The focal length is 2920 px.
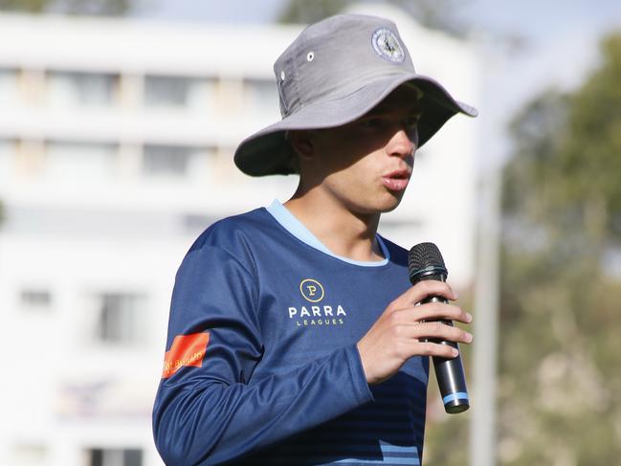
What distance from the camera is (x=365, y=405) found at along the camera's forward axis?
661cm

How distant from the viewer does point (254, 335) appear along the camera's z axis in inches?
255

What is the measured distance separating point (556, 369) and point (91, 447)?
1281 centimetres

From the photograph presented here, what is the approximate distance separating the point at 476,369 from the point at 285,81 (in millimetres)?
56706

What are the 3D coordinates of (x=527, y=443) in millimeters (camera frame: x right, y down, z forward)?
(4974, 4820, 66937)

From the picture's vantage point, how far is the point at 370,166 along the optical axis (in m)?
6.84

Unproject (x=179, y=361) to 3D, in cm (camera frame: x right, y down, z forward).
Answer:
(-28, 28, 631)

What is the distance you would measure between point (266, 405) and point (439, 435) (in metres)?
62.6

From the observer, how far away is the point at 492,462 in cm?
5856

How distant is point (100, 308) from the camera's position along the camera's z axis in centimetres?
7612

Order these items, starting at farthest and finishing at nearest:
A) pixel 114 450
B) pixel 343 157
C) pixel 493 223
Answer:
pixel 114 450 > pixel 493 223 > pixel 343 157

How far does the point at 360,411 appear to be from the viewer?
6.59 m

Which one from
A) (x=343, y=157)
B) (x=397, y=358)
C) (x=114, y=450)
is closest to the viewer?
(x=397, y=358)

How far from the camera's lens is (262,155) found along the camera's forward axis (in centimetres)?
757

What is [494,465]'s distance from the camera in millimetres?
67812

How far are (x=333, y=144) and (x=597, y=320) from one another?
73.2 meters

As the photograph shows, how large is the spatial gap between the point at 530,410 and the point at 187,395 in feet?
214

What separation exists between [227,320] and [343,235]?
2.65 ft

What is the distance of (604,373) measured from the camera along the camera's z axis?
7375 centimetres

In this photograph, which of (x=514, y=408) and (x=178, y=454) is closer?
(x=178, y=454)

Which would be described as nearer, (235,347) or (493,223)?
(235,347)

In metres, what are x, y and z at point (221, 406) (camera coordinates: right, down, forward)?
(-0.18, 0.36, 6.05)

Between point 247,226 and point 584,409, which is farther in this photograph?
point 584,409
